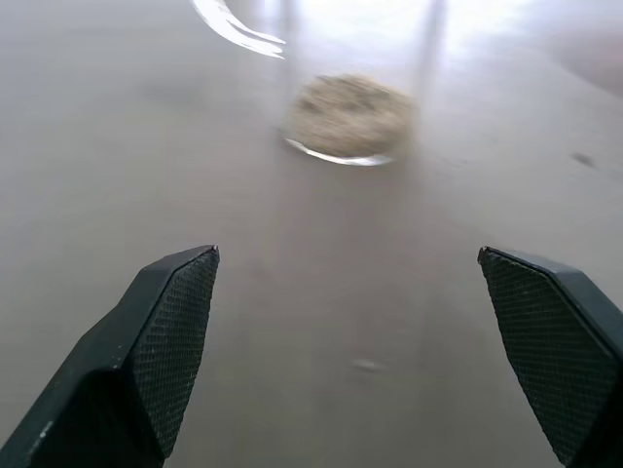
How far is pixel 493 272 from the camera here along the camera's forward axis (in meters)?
0.10

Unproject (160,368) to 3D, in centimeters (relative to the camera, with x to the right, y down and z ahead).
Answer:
(-2.7, 2.3, 6.6)

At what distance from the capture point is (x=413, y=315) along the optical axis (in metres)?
0.10

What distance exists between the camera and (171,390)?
0.07 metres

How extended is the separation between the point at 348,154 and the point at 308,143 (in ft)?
0.06

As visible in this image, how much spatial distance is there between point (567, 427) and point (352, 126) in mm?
142

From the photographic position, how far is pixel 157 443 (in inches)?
2.51

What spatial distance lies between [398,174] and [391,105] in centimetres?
5.3

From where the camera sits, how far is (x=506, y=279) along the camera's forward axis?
3.49 inches

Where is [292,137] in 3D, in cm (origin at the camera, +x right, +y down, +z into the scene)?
(-1.0, -4.3, 17.2)

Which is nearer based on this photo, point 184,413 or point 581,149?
point 184,413

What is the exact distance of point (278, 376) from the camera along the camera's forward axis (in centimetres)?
8.7

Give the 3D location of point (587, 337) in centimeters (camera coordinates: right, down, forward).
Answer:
(4.4, 1.7, 6.2)

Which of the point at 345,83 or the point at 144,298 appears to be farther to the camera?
the point at 345,83

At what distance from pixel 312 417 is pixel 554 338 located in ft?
0.16

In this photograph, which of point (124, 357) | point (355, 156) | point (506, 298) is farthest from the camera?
point (355, 156)

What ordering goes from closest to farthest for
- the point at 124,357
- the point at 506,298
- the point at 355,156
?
the point at 124,357, the point at 506,298, the point at 355,156

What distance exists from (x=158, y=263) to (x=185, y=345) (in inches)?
0.71

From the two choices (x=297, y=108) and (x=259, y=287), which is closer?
(x=259, y=287)

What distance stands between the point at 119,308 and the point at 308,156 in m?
0.11

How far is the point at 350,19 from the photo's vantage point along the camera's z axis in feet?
0.89

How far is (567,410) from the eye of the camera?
2.63 inches

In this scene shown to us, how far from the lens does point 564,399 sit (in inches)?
2.65
